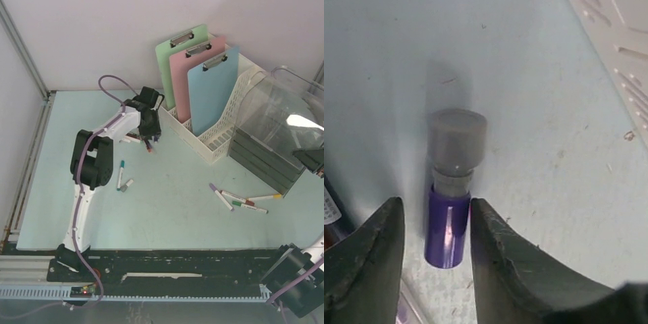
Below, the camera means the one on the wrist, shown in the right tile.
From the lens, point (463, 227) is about 0.151 m away.
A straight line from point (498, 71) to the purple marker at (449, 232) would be 0.058 m long.
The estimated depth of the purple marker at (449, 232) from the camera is 0.148 m.
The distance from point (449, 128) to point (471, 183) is 0.029 m.
